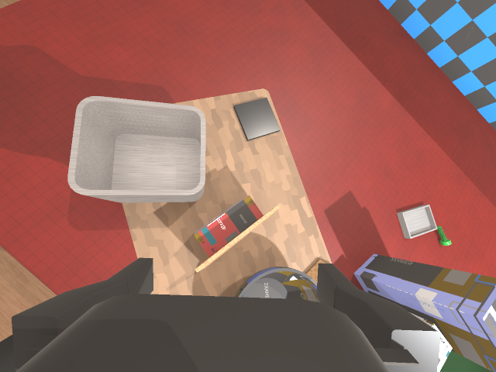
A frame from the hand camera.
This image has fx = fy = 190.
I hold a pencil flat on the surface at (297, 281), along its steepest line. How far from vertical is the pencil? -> ~23 degrees.
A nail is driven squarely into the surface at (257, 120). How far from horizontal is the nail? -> ~90 degrees.
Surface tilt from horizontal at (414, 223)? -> ~0 degrees.
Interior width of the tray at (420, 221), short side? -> ~0.043 metres.
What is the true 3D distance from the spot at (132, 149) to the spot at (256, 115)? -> ~0.199 metres.
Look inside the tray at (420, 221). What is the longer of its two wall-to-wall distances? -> ~0.068 metres.
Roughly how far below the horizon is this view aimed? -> ~73 degrees.
